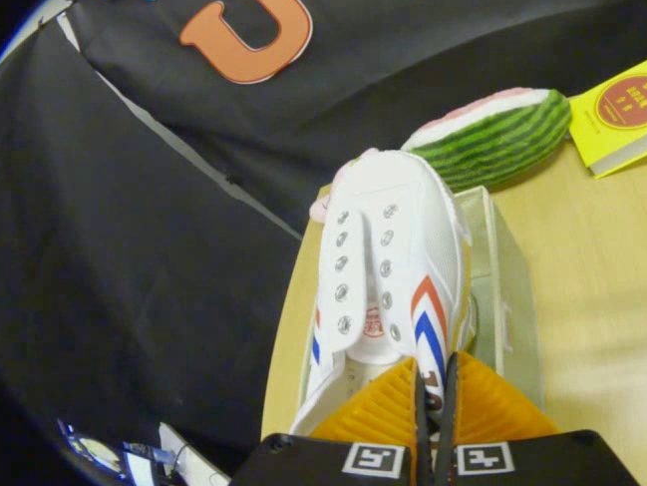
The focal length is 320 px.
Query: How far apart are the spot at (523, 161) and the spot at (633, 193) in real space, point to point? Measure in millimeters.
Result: about 175 millimeters
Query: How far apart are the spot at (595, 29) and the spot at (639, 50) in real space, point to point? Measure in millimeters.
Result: about 133 millimeters
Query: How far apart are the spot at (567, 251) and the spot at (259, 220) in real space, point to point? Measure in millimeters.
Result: about 908 millimeters
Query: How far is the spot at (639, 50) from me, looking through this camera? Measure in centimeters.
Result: about 30 centimeters
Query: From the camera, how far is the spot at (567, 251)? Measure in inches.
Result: about 12 inches
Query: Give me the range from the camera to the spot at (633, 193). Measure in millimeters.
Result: about 273 millimeters
